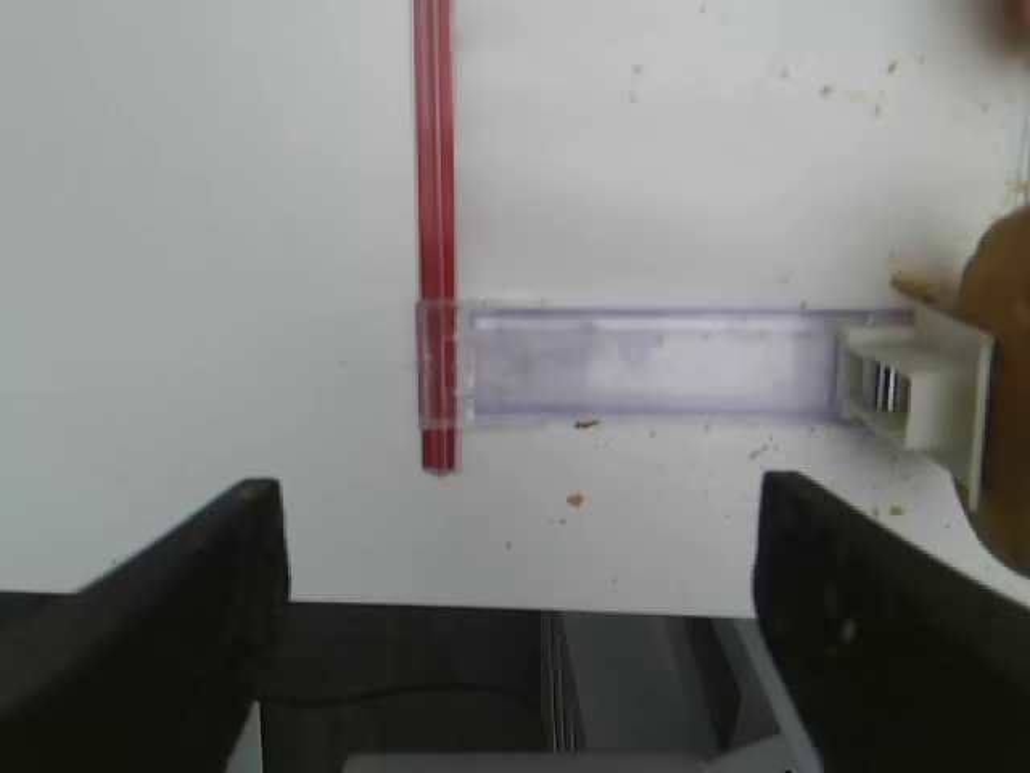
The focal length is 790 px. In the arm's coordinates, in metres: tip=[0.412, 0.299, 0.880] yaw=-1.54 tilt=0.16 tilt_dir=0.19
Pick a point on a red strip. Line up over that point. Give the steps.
Red strip: at (435, 71)
Where the gripper would land: (526, 358)
Error right in the image ≈ -0.025 m
Error up in the image ≈ 0.081 m
Image right, in the arm's axes = (cos(yaw), sin(yaw)) = (cos(-1.54), sin(-1.54)) = (0.031, -1.000)
Image up, in the arm's axes = (-sin(yaw), cos(yaw)) = (1.000, 0.031)
Move = error right × image right + error up × image up = -0.025 × (0.031, -1.000) + 0.081 × (1.000, 0.031) = (0.080, 0.028) m
New position = tip + move = (0.412, 0.299) + (0.080, 0.028) = (0.492, 0.327) m
Length of the move = √(0.080² + 0.028²) = 0.085 m
Lined up already (within 0.02 m)? 0.085 ≥ 0.02, so no
